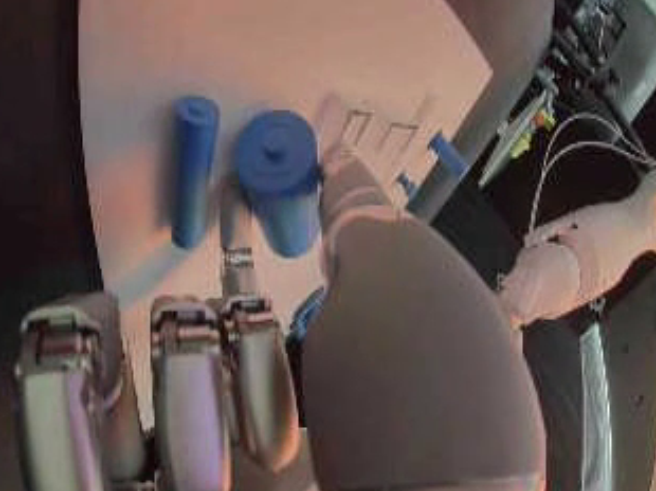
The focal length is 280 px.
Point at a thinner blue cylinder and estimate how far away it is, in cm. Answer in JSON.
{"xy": [195, 119], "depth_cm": 7.7}
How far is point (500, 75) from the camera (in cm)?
30.1
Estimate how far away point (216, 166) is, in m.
0.117
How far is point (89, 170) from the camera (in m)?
0.074
